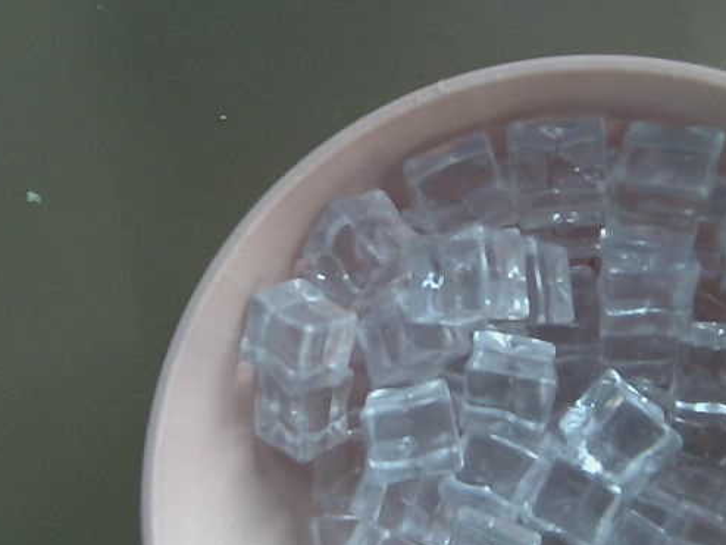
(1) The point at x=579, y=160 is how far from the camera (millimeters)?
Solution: 167mm.
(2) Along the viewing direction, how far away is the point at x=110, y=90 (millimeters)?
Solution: 272mm.
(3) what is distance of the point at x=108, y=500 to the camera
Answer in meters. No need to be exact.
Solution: 0.27m.
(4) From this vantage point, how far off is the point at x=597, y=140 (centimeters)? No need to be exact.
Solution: 16cm.
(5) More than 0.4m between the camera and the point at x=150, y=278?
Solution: No.
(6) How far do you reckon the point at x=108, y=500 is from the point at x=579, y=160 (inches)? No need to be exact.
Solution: 9in.
